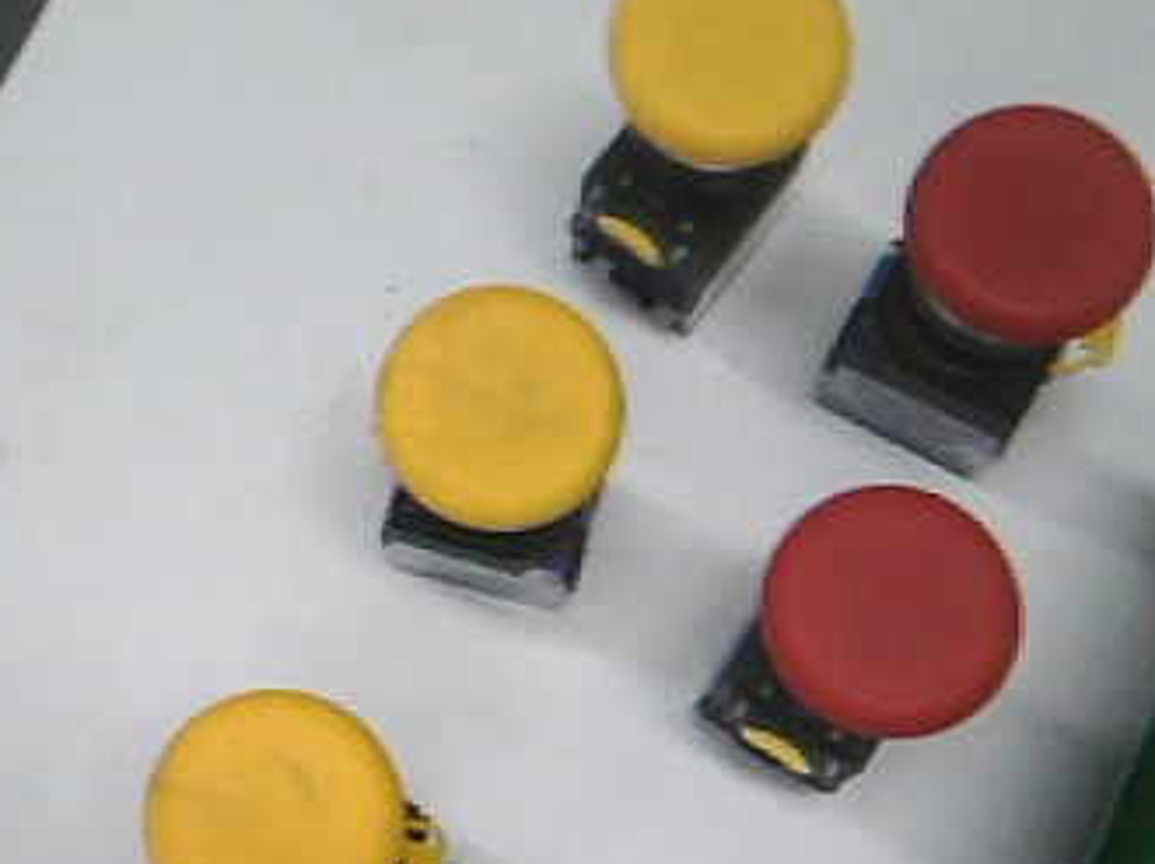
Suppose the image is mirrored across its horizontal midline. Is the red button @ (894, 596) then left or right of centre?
right
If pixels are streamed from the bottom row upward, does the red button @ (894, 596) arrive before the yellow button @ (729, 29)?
yes
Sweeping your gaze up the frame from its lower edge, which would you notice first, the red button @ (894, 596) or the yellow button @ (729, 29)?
the red button
